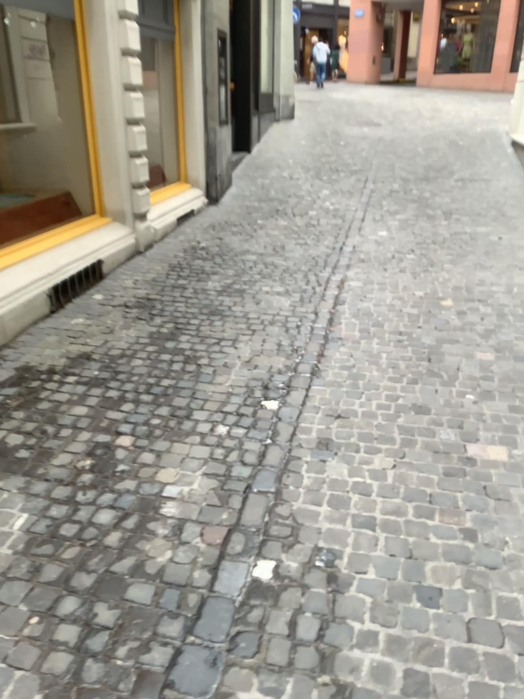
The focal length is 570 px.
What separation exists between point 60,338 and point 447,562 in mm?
2845

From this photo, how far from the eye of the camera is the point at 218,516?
2316 millimetres

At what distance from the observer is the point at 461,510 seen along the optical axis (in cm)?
232

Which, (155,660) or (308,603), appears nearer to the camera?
(155,660)

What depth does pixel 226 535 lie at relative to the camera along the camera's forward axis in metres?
2.21

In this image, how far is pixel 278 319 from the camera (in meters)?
4.16

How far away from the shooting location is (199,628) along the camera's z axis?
184 centimetres

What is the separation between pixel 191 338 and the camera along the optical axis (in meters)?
3.85

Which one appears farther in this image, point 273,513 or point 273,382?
point 273,382

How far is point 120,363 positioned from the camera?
3.56m

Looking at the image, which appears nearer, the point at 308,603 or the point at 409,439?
the point at 308,603

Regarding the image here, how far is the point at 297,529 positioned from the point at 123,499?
2.43 ft

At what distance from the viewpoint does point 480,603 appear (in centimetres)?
190

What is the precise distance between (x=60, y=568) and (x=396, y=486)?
1.38 m

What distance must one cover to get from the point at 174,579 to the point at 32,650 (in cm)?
49

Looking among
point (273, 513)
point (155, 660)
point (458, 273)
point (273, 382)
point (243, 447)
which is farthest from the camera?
point (458, 273)

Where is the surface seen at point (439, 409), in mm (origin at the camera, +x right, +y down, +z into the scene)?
(942, 357, 3029)

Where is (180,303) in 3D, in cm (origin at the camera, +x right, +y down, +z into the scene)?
(-62, -30, 443)

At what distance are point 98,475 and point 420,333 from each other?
2350mm

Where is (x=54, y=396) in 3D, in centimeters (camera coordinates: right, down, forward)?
(-115, 30, 319)

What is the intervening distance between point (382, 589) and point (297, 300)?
2.73 metres

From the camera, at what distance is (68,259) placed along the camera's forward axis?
463 cm

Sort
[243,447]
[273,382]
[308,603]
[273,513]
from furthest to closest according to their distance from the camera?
[273,382] → [243,447] → [273,513] → [308,603]
